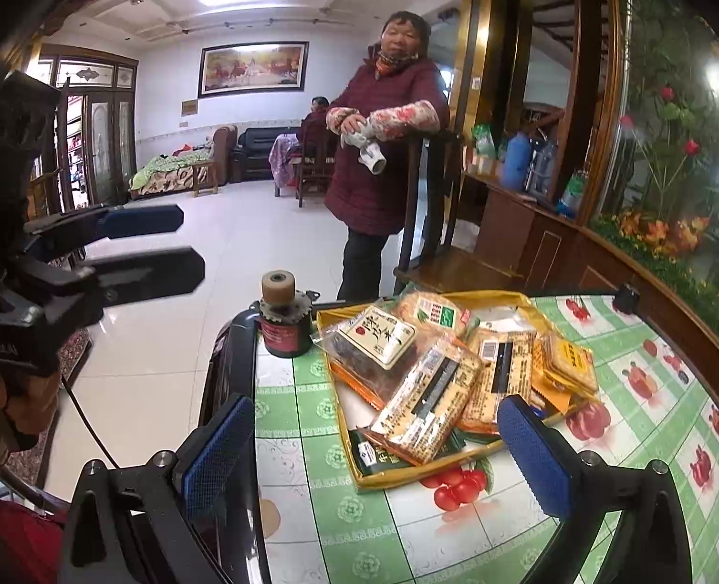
Comparing point 503,257 and point 495,536, the smaller distance from the camera belongs to point 495,536.
Point 296,165 and point 271,505 sit about 3.2 m from each other.
The depth of point 542,195 is 1.3 m.
Measured from the camera, point 296,165 is 2.9 m away.
